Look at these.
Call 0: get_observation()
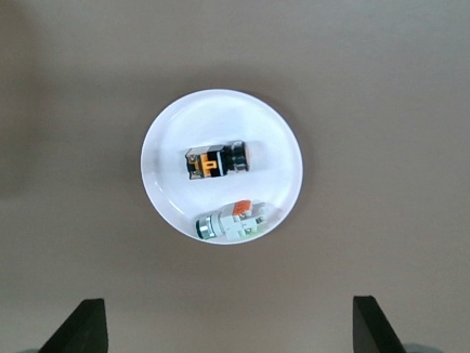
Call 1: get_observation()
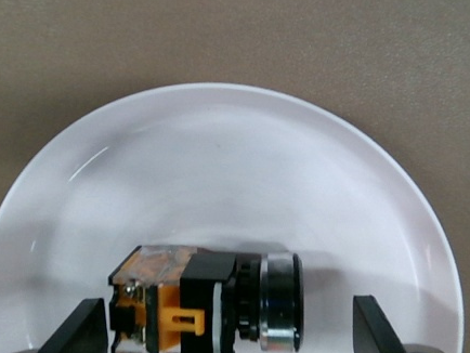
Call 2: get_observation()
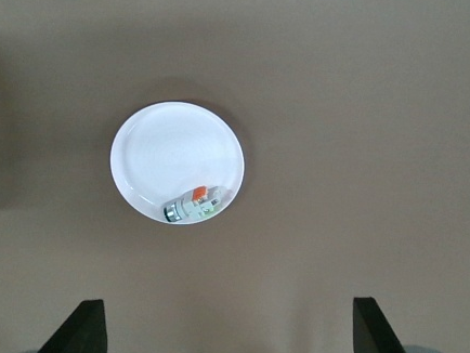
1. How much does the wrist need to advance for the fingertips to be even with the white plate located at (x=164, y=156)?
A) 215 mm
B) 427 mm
B
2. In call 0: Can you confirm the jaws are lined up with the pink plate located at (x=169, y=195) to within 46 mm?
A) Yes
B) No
B
